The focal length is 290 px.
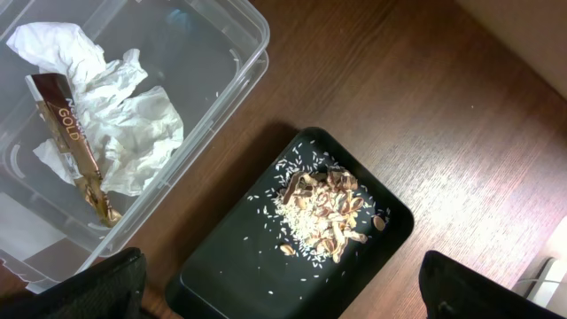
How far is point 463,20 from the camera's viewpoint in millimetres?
390

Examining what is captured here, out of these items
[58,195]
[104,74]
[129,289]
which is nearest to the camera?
[129,289]

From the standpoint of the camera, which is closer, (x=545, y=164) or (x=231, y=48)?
(x=231, y=48)

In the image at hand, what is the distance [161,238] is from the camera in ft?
1.178

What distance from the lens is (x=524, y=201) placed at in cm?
41.1

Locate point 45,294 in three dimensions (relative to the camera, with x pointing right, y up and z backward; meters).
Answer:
(-0.052, -0.030, -0.063)

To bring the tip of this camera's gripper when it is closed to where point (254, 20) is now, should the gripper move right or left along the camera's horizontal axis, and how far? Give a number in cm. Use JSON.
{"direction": "left", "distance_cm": 2.3}

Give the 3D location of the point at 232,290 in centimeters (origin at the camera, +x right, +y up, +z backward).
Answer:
(-6.2, -17.0, -37.0)

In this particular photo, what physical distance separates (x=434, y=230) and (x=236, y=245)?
272 mm

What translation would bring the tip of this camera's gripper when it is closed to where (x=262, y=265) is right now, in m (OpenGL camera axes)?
(-0.023, -0.104, -0.277)

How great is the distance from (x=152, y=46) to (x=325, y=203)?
288mm

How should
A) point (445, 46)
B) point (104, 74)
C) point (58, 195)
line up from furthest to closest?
point (445, 46)
point (58, 195)
point (104, 74)

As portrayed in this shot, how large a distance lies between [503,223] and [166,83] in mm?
500

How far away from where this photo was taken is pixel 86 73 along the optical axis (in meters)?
0.302

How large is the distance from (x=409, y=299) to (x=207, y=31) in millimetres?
449

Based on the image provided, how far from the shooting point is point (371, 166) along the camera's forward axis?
38.5 centimetres

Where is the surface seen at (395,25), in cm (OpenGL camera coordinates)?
(15.2, 17.7, -38.0)

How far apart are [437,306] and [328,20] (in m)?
0.361

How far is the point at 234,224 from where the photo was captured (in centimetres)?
36.5

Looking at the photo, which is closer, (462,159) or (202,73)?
(202,73)

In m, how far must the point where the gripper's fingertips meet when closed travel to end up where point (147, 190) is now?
0.225

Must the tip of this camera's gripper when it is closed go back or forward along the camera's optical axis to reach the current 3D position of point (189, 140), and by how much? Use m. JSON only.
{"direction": "forward", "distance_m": 0.180}

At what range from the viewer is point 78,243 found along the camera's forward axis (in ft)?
1.094

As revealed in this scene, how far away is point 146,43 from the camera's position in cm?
34.8

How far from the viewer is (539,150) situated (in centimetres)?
41.0

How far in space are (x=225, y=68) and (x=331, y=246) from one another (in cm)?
26.4

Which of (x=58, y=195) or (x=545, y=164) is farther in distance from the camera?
(x=545, y=164)
